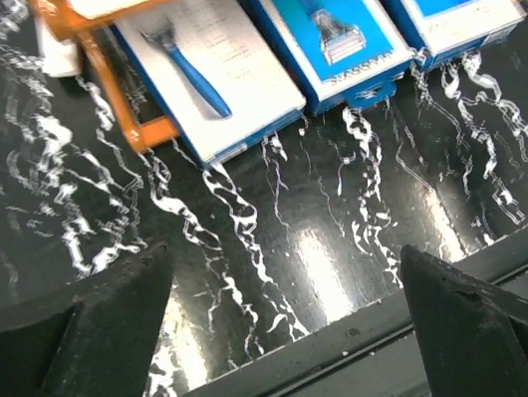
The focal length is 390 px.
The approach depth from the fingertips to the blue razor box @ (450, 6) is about 34 cm.
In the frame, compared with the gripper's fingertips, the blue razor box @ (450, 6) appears higher.
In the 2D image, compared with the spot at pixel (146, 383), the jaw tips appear higher.
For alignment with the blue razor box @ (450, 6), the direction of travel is right.
